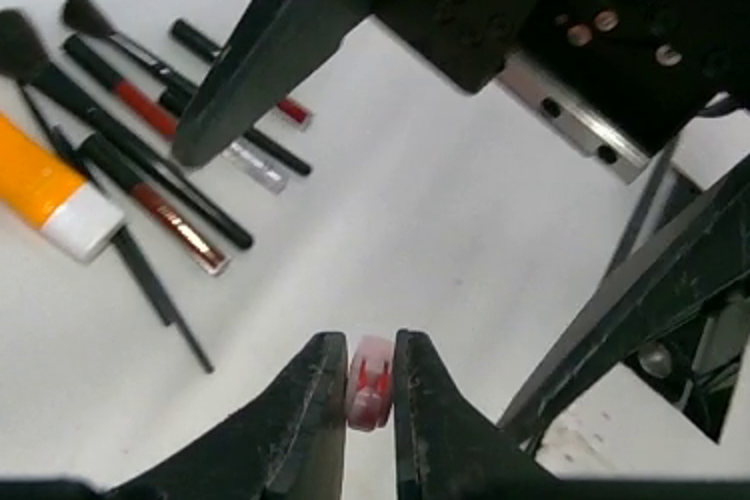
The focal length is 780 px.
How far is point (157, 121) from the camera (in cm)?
45.2
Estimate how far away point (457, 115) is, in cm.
57.3
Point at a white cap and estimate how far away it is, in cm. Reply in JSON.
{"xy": [85, 221], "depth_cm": 40.3}
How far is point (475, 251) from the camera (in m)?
0.53
